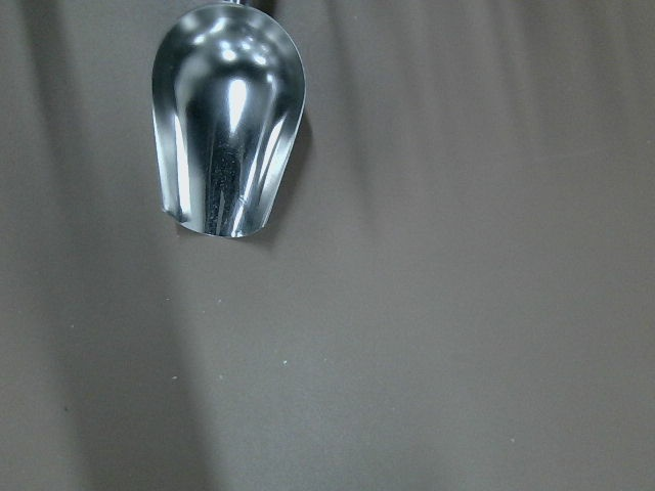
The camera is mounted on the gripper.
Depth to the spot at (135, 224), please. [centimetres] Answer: 33.0 cm
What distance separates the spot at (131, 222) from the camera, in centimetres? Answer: 33.0 cm
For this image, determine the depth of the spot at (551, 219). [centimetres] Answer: 36.1 cm
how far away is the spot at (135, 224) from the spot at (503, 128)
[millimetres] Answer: 277 mm
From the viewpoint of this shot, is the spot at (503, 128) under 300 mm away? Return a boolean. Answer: false
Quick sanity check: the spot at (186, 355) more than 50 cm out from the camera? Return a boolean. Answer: false
